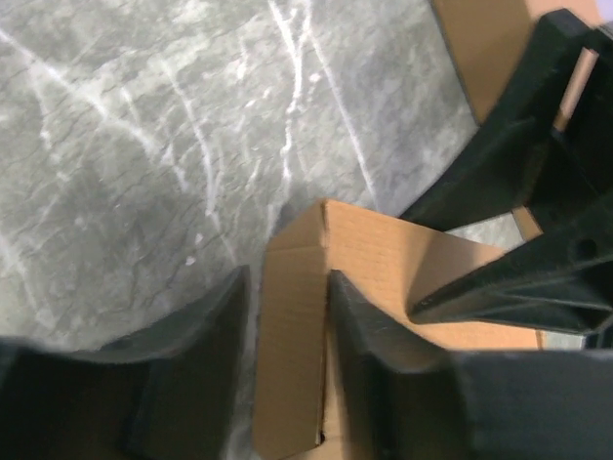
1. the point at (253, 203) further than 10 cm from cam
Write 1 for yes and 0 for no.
1
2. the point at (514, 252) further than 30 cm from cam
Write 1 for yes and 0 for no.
0
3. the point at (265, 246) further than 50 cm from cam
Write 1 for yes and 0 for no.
0
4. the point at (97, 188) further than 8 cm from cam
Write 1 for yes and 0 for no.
1
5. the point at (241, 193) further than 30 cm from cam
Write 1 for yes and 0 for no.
0
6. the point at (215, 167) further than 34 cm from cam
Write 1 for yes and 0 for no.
0
